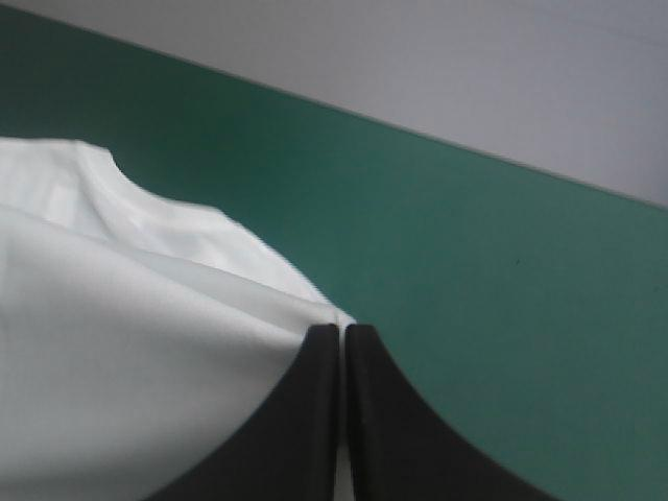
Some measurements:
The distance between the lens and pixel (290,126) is 57.9 centimetres.
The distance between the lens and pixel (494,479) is 6.3 centimetres.
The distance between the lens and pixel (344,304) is 46.3 centimetres.
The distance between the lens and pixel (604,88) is 62.9 centimetres.
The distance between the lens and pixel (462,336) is 45.6 centimetres.
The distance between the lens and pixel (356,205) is 52.6 centimetres.
